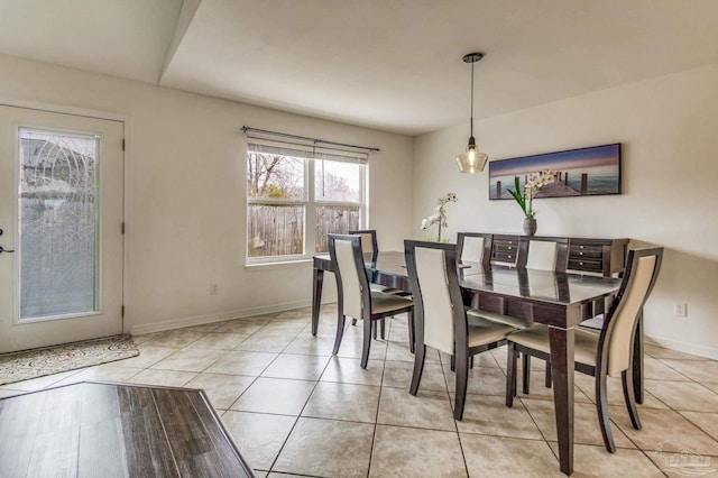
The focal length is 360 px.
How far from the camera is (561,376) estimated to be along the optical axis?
1614mm

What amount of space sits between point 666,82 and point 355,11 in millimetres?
2841

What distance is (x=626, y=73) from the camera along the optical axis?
306 cm

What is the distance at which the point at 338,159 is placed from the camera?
15.3ft

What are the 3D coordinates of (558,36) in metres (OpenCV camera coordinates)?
(1.35, -1.37, 2.43)

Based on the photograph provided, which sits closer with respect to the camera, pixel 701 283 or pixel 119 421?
pixel 119 421

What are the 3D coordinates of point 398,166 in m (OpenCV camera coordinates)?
(0.59, -1.07, 5.29)

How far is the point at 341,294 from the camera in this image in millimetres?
3033

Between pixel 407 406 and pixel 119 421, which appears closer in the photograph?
pixel 119 421

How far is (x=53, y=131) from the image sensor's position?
9.78 ft

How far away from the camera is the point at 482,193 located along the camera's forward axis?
451 cm

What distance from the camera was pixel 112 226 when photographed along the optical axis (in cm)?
325

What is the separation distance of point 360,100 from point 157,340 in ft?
9.96

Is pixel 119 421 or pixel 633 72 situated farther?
pixel 633 72

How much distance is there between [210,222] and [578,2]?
138 inches

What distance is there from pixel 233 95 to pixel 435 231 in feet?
10.3

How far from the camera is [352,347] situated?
10.1 feet

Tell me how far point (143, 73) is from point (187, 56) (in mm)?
735

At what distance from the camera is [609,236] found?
3.46m

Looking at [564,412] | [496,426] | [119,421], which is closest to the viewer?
[119,421]

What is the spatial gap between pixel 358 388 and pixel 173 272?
231cm

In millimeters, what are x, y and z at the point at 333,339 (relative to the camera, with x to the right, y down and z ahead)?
(-232, 922, 3291)

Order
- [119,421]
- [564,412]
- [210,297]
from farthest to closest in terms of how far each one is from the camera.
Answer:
[210,297]
[564,412]
[119,421]
